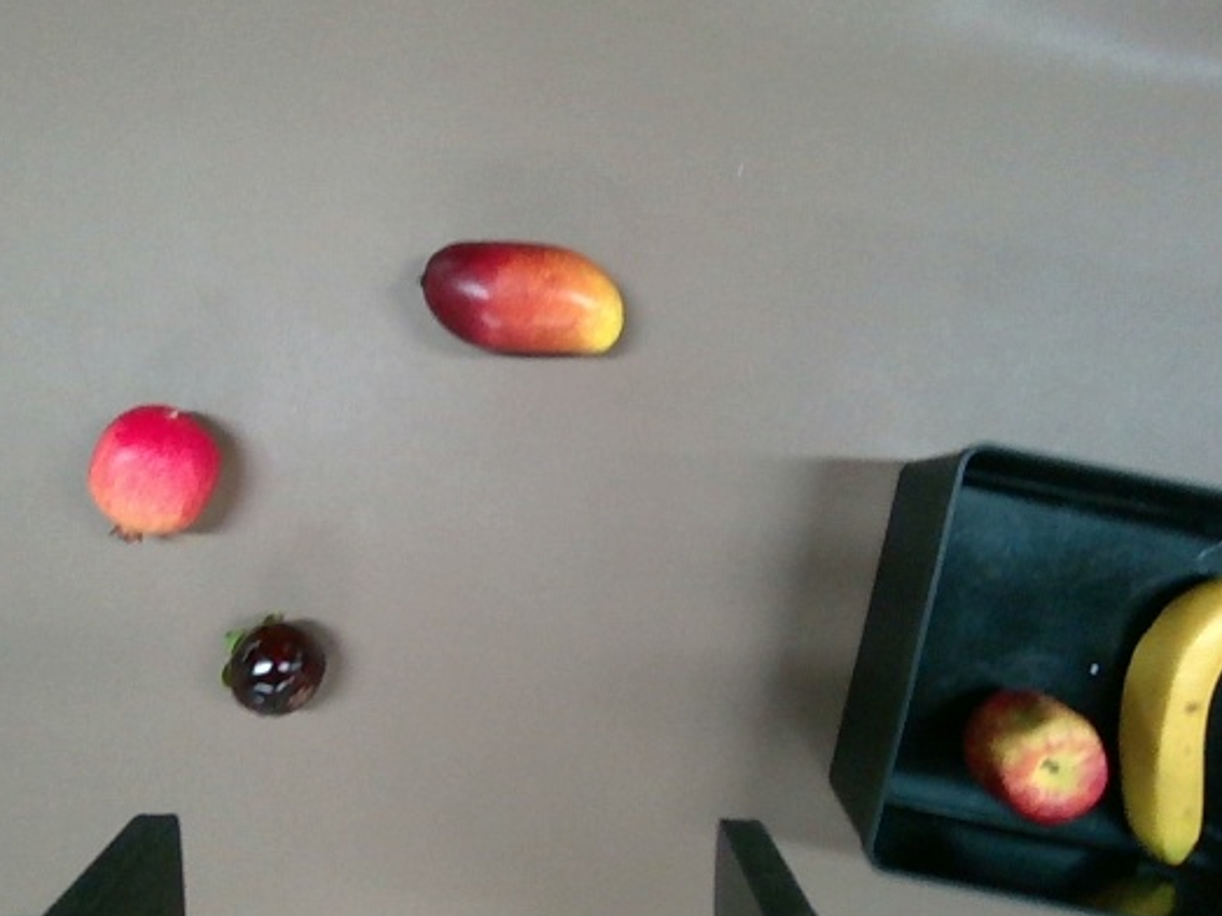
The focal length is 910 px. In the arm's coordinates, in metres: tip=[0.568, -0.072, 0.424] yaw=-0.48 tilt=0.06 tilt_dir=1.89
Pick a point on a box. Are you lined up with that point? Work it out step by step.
Box: pixel (896, 657)
Spot straight below the gripper: (521, 590)
Offset right in the image ≈ 0.217 m
Offset up in the image ≈ -0.035 m
Image right, in the arm's axes = (cos(yaw), sin(yaw)) = (cos(-0.48), sin(-0.48)) = (0.887, -0.462)
Image up, in the arm's axes = (-sin(yaw), cos(yaw)) = (0.462, 0.887)
Move = offset right × image right + offset up × image up = 0.217 × (0.887, -0.462) + (-0.035) × (0.462, 0.887) = (0.176, -0.131) m
Target = tip + move = (0.568, -0.072) + (0.176, -0.131) = (0.744, -0.203) m
Length of the move = √(0.176² + (-0.131)²) = 0.219 m
Lined up (within 0.02 m)? 0.219 ≥ 0.02, so no
